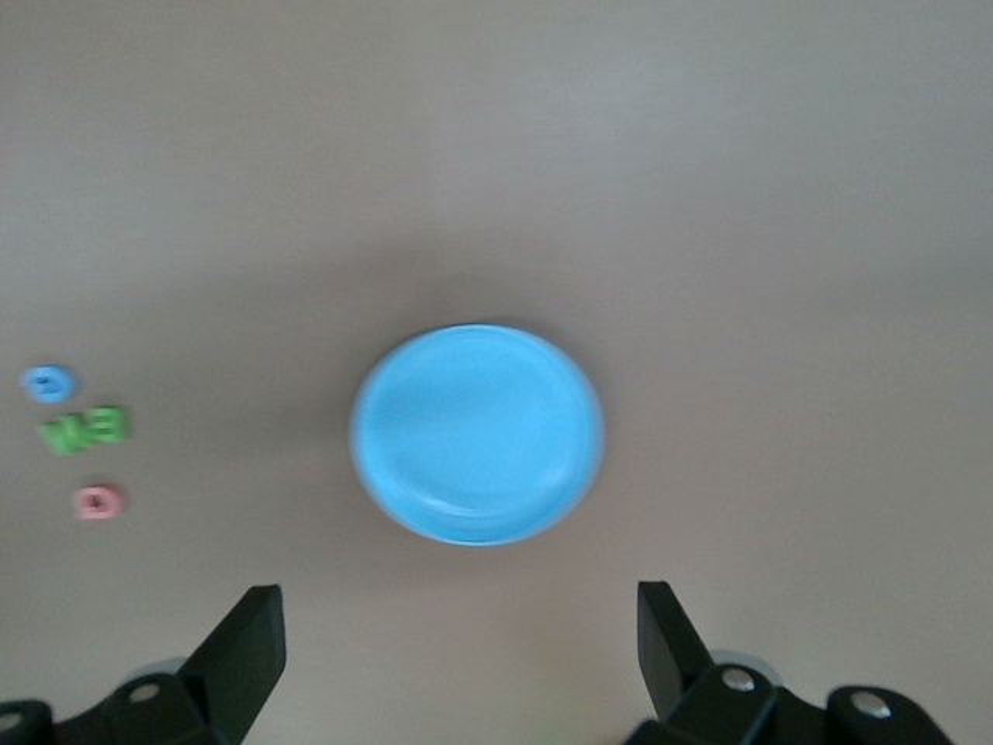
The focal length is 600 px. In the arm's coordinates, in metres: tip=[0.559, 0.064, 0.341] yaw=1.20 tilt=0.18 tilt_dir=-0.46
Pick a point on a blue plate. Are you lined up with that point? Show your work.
Blue plate: pixel (477, 426)
Spot straight below the gripper: (488, 331)
Offset right in the picture ~ -0.012 m
Offset up in the picture ~ -0.088 m
Picture right, in the arm's axes = (cos(yaw), sin(yaw)) = (cos(1.20), sin(1.20)) = (0.362, 0.932)
Picture up, in the arm's axes = (-sin(yaw), cos(yaw)) = (-0.932, 0.362)
Move = offset right * picture right + offset up * picture up = -0.012 * (0.362, 0.932) + (-0.088) * (-0.932, 0.362) = (0.078, -0.043) m
New position = tip + move = (0.559, 0.064) + (0.078, -0.043) = (0.637, 0.021) m
Distance to move = sqrt(0.078**2 + (-0.043)**2) = 0.089 m
Lined up (within 0.02 m)? 0.089 >= 0.02, so no
